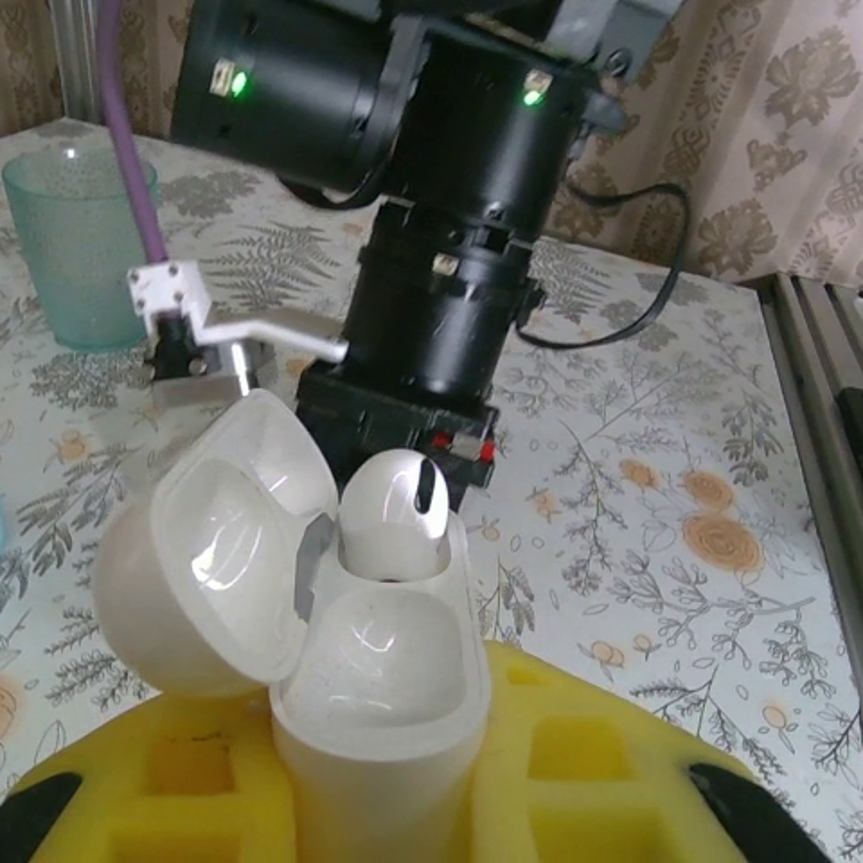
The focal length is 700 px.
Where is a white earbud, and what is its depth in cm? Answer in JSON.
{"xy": [394, 502], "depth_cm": 9.1}
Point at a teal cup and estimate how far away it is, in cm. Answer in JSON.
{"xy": [74, 225], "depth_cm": 34.6}
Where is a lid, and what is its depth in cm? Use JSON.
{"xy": [195, 574], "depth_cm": 6.0}
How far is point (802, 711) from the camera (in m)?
0.280
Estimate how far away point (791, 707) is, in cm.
28.1
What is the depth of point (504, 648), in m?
0.084
